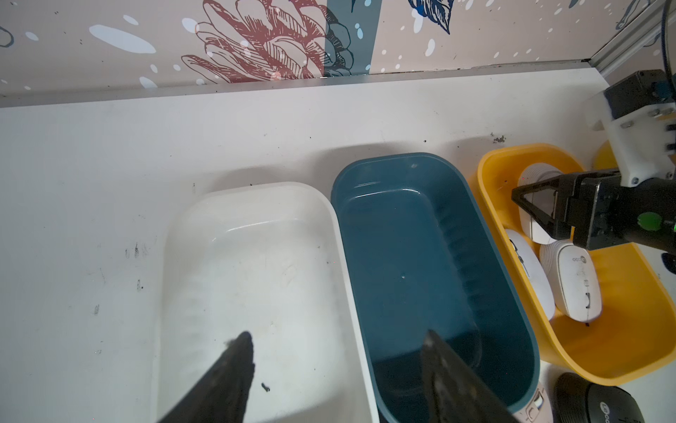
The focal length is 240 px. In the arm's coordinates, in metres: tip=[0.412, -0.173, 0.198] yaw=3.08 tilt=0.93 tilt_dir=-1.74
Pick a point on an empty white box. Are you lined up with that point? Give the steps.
Empty white box: pixel (256, 190)
Where the gripper would land if lowered vertically: (312, 334)
Gap right in the image ≈ -0.066 m
Gap up in the image ≈ 0.125 m
Image right, in the arm's axes = (cos(yaw), sin(yaw)) = (cos(3.08), sin(3.08)) = (-0.998, 0.062)
Image up, in the arm's axes = (-sin(yaw), cos(yaw)) = (-0.062, -0.998)
Move = gap right × image right + gap up × image up = -0.066 × (-0.998, 0.062) + 0.125 × (-0.062, -0.998) = (0.058, -0.129) m
New position = tip + move = (0.412, -0.173) + (0.058, -0.129) = (0.470, -0.302) m
Distance to move = √(0.058² + (-0.129)²) = 0.141 m
Lined up (within 0.02 m)? 0.141 ≥ 0.02, so no
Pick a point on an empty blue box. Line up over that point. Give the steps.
Empty blue box: pixel (398, 159)
Where the gripper would land if lowered vertically: (312, 334)
Gap right in the image ≈ 0.091 m
Gap up in the image ≈ 0.173 m
Image right, in the arm's axes = (cos(yaw), sin(yaw)) = (cos(3.08), sin(3.08)) = (-0.998, 0.062)
Image up, in the arm's axes = (-sin(yaw), cos(yaw)) = (-0.062, -0.998)
Move = gap right × image right + gap up × image up = 0.091 × (-0.998, 0.062) + 0.173 × (-0.062, -0.998) = (-0.102, -0.167) m
New position = tip + move = (0.412, -0.173) + (-0.102, -0.167) = (0.310, -0.340) m
Distance to move = √((-0.102)² + (-0.167)²) = 0.196 m
Lined up already (within 0.02 m)? 0.196 ≥ 0.02, so no
